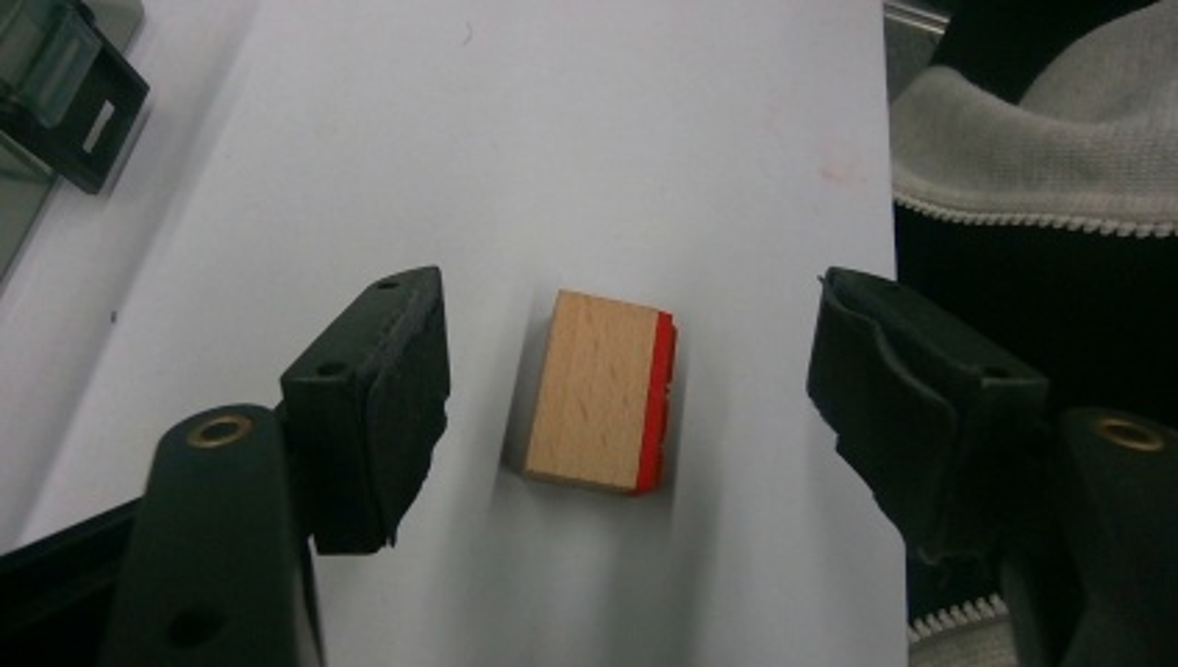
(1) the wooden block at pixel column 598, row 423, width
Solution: approx. 2.3 centimeters
